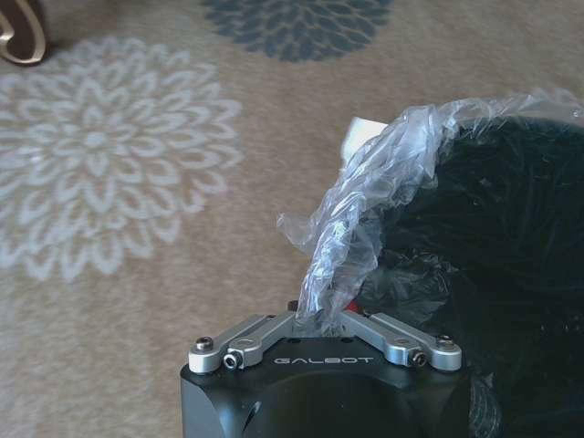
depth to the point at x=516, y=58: 65 centimeters
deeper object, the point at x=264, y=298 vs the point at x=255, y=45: the point at x=255, y=45
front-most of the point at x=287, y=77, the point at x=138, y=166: the point at x=138, y=166
